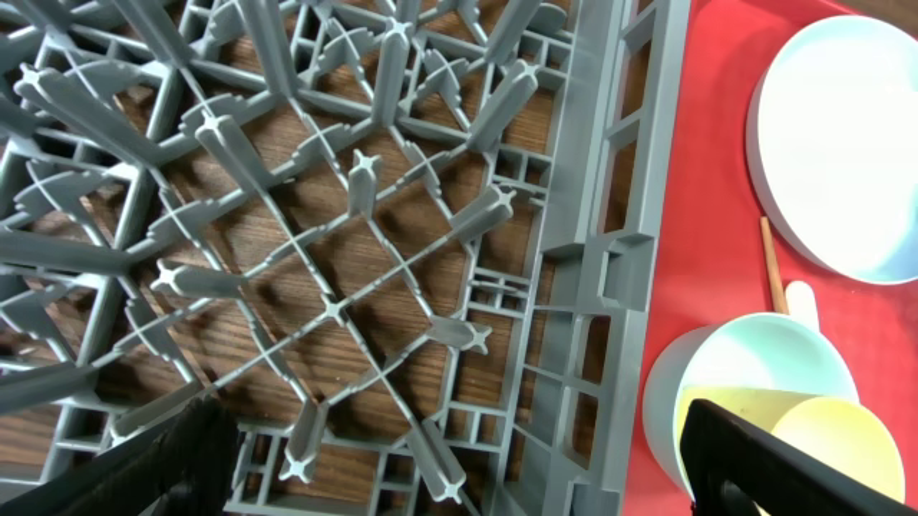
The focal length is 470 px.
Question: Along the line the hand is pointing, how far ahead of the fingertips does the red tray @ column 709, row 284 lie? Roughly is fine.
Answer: 7 in

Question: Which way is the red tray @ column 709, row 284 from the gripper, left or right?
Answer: right

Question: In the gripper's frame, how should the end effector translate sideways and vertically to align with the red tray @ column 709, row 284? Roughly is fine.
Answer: 6 in to the right / 3 in down

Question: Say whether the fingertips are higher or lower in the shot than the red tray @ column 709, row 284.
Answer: lower

